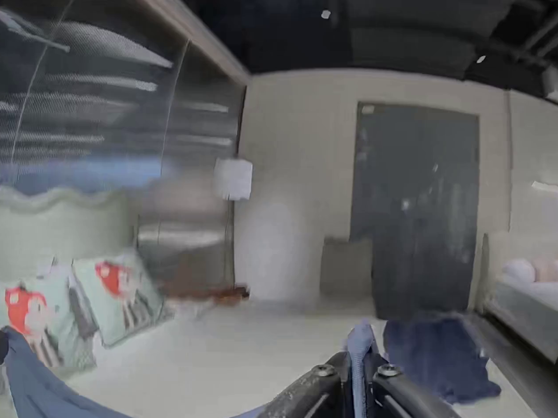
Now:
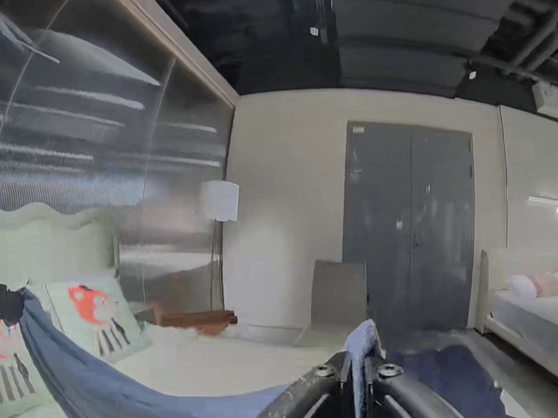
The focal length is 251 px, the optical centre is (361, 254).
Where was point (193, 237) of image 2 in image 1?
[208, 214]
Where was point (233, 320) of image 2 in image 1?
[245, 294]
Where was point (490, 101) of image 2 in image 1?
[499, 84]
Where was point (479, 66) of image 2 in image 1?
[488, 50]
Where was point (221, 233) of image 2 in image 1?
[234, 211]
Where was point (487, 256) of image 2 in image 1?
[489, 239]
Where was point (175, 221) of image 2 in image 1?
[189, 198]
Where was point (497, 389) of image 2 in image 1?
[483, 358]
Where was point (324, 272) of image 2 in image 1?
[332, 250]
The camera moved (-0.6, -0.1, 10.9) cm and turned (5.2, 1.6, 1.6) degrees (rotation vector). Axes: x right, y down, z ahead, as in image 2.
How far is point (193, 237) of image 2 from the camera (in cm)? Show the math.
Match in image 1: (208, 214)
Lens distortion: too large to triangulate
Estimated depth ≈ 200.3 cm
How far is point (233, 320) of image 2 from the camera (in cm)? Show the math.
Match in image 1: (245, 294)
Lens distortion: too large to triangulate
Estimated depth ≈ 158.0 cm
